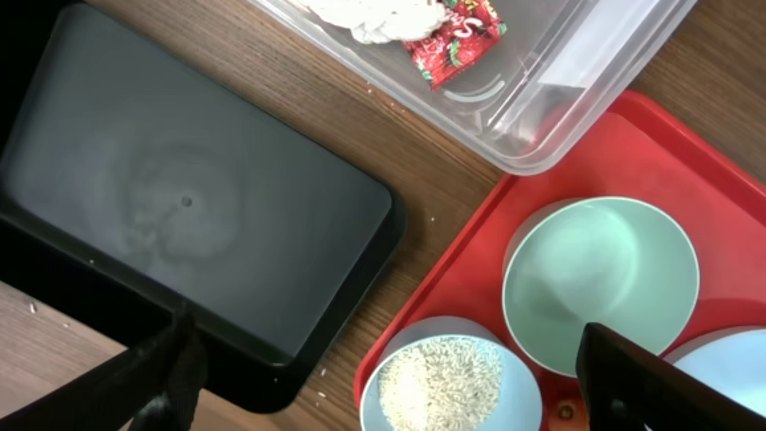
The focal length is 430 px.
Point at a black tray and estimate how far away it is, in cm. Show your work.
Location: (297, 260)
Opposite edges: (71, 315), (213, 82)
Size in pixels = √((213 - 71)² + (315 - 82)²) = 273 px
Actual size ≈ 17.9 cm
Depth = focal length · actual size / size in pixels = 430 · 17.9 / 273 = 28.2 cm
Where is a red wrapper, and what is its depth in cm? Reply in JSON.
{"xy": [444, 53], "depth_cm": 26.0}
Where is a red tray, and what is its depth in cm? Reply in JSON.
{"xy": [642, 158], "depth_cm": 29.1}
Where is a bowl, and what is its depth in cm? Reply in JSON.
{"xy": [599, 260], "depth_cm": 30.5}
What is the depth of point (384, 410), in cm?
31.5
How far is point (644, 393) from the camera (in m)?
0.07
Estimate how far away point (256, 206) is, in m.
0.30
